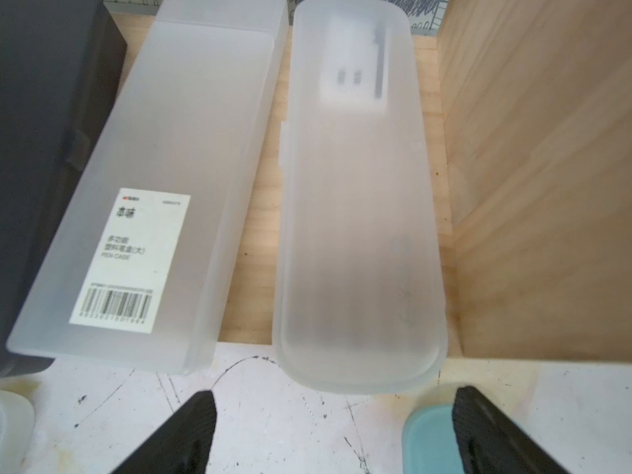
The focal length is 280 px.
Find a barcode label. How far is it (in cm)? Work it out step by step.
Position in the image: (107, 304)
Edge pixels: (83, 301), (149, 309)
Size in the image = √((149 - 83)² + (309 - 301)²) = 66 px
True size ≈ 2.6 cm
Depth = focal length × true size / size in the image = 280 × 2.6 / 66 = 11.0 cm
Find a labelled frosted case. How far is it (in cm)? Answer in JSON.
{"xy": [359, 321], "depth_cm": 11.6}
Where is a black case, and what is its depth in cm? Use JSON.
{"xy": [26, 84], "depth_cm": 14.3}
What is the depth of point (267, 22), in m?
0.164
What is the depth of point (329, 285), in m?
0.120
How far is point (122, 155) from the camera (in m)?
0.132
